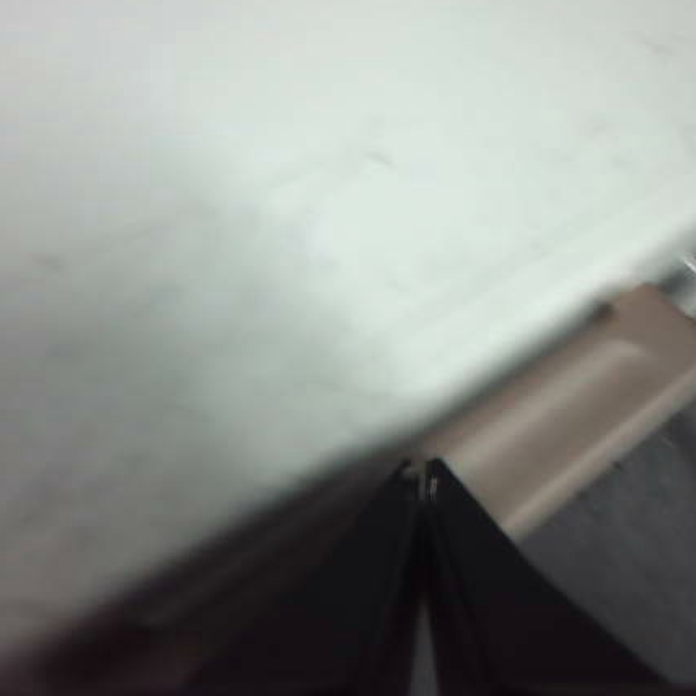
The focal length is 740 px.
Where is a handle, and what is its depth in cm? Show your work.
Position in the image: (584, 409)
Opposite edges: (541, 363), (617, 459)
Size in pixels = √((617 - 541)² + (459 - 363)²) = 122 px
Real size ≈ 2.4 cm
Distance = focal length × real size / size in pixels = 740 × 2.4 / 122 = 14.6 cm
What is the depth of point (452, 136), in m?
0.16
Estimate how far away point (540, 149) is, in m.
0.16
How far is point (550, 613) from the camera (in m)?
0.07
